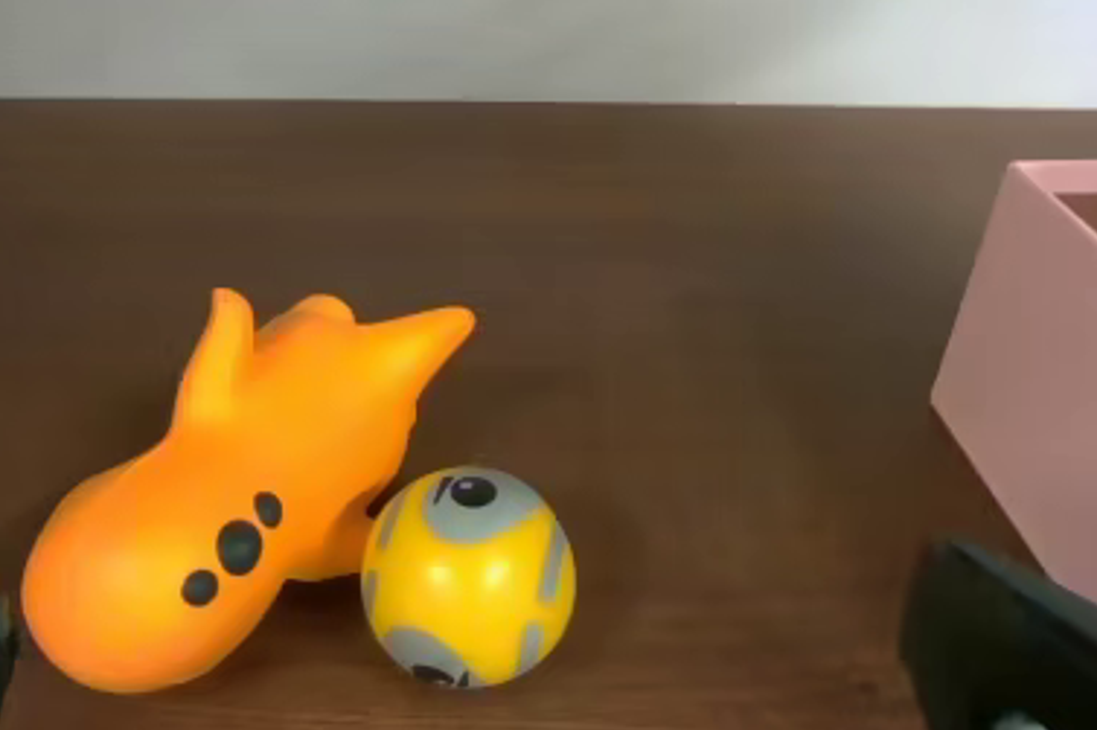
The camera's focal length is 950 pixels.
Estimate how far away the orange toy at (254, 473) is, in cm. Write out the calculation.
Physical size ≈ 12.6 cm
Endpoints: (97, 688), (362, 327)
Size in pixels = √((362 - 97)² + (688 - 327)²) = 448 px
Distance from the camera = focal length · physical size / size in pixels = 950 · 12.6 / 448 = 26.7 cm
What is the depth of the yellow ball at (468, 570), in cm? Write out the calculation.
Physical size ≈ 5.5 cm
Endpoints: (468, 469), (468, 687)
Size in pixels = 687 - 469 = 218 px
Distance from the camera = focal length · physical size / size in pixels = 950 · 5.5 / 218 = 24.0 cm
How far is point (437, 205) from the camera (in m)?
0.499
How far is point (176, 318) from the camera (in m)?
0.414
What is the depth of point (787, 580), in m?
0.293
